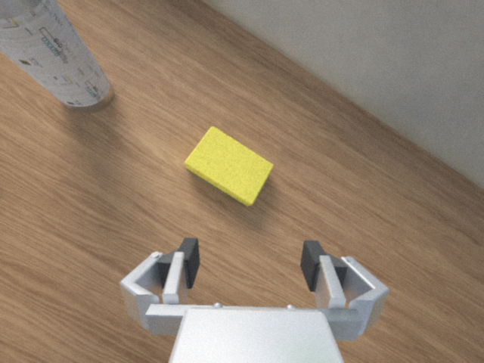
what sideways move puts the gripper in line with the sponge at (229, 166)? Reply in plain English. Close to 1.0 inches to the left.
How do I reposition the tool tip sideways and up or down so it's aimed at the bottle at (54, 54)? Reply in plain English. 7.5 inches to the left and 6.2 inches up, then it's aligned.
how far is point (454, 256) off the gripper centerline, left or right? Reply in plain English. For point (454, 256): 14.9 inches to the right.
Relative move from jaws to point (71, 134)? Reply in plain English. 9.4 inches to the left, 3.1 inches up and 5.1 inches forward in the hand's frame.
Would lining up on point (346, 119) mean heading right? Yes.
Would moving the gripper 2 inches in its pointing direction leave it still before the bottle at (54, 54)? Yes.
My camera shows the sponge at (229, 166); should I move up or down in this frame to point straight at it? Reply in plain English. It has to go up to point at the sponge at (229, 166).
Along the direction of approach, how far does the sponge at (229, 166) lie ahead of the tips? Reply in plain English. It's 5.0 inches.
